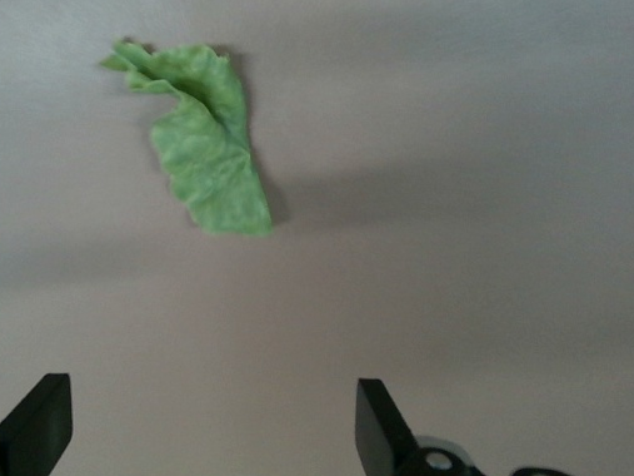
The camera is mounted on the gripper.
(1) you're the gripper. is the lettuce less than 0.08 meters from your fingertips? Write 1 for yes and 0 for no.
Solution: 0
